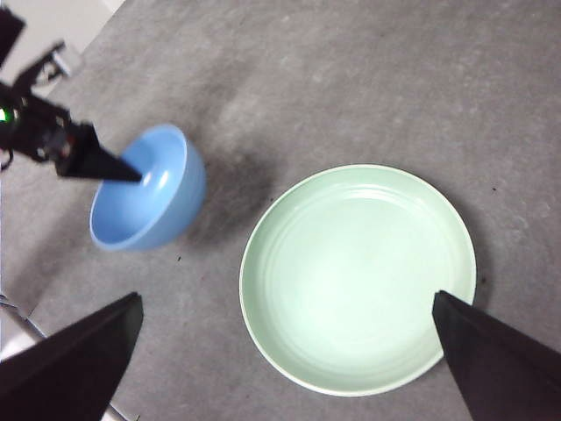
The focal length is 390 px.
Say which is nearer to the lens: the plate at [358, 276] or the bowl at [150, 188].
plate
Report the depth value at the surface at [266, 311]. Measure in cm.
35.4
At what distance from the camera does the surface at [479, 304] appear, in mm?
304
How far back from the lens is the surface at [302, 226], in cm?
38.3
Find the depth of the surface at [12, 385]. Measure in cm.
7.3
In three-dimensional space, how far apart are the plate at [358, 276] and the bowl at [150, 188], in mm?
253
